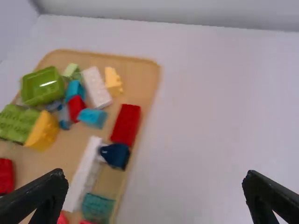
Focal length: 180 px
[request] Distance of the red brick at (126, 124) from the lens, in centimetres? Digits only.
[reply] 27.8
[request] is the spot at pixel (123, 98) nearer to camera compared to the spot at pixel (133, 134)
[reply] Nope
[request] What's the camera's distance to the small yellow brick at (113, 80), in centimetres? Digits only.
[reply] 31.3
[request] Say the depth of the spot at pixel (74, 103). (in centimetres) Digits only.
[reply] 30.4
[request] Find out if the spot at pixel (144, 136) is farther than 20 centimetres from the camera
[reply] Yep
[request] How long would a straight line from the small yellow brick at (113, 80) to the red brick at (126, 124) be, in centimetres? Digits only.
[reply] 8.5
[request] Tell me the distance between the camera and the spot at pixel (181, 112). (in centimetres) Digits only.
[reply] 30.5
